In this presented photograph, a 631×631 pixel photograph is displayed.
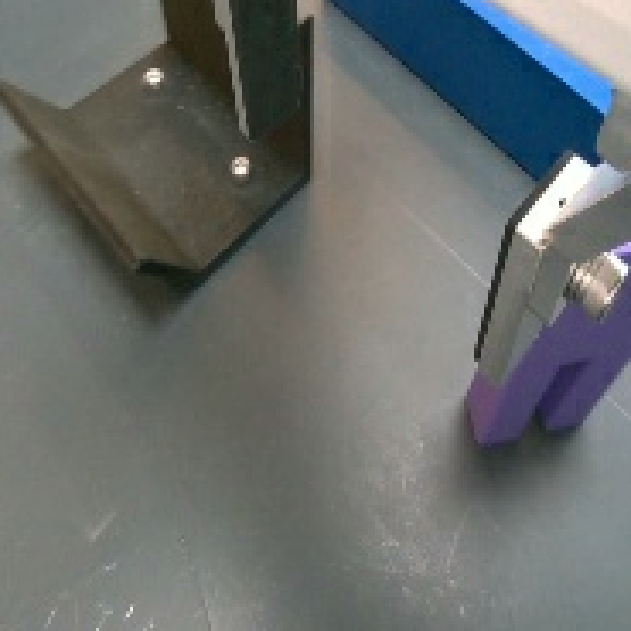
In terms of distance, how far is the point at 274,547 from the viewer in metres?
0.211

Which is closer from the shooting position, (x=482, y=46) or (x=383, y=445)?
(x=383, y=445)

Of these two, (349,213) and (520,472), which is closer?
(520,472)

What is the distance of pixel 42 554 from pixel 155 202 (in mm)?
132

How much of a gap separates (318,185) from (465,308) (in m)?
0.094

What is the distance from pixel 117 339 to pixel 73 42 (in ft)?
0.569

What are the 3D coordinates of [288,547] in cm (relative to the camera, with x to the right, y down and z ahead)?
(-1.1, 6.9, 21.1)

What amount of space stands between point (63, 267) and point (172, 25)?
0.420 ft

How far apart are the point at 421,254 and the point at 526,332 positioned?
14.5 cm

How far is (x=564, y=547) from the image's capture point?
0.693ft

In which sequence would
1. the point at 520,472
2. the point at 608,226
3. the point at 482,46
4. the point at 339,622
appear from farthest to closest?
1. the point at 482,46
2. the point at 520,472
3. the point at 339,622
4. the point at 608,226

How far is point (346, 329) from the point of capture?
0.254m

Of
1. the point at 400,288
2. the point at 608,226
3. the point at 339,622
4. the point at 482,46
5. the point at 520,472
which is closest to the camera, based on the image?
the point at 608,226

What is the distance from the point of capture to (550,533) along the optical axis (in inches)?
8.42

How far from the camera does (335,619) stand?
20.0 centimetres

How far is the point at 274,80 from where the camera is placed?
171mm

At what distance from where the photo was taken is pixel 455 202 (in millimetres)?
289

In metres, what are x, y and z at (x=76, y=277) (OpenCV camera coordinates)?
(-0.115, -0.014, 0.264)

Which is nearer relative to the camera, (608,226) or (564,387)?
(608,226)

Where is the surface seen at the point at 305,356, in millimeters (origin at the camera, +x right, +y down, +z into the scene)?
(-4, 14, 248)

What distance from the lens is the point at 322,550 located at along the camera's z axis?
21.1cm

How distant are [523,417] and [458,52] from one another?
0.167m

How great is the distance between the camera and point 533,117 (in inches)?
11.06
